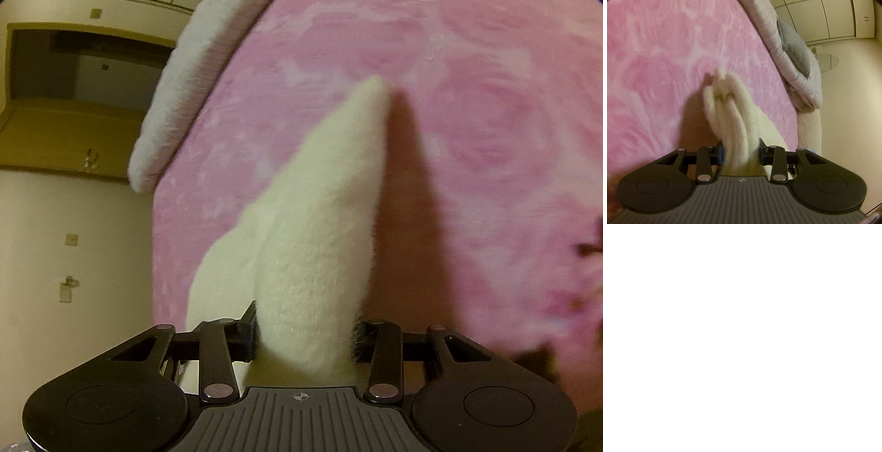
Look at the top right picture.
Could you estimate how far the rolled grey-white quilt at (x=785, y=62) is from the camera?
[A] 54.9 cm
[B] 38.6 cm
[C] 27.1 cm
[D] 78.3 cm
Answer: D
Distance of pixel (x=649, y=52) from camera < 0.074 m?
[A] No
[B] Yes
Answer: A
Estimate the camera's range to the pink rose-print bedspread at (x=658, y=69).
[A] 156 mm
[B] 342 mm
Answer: A
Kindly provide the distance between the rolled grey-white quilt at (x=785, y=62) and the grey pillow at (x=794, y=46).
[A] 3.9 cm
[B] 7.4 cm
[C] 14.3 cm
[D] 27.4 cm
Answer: C
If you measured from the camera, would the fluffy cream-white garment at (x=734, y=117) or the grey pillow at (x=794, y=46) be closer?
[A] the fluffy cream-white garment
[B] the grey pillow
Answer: A
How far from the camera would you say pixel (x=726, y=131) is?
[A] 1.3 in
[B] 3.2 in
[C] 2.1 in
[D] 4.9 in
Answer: D
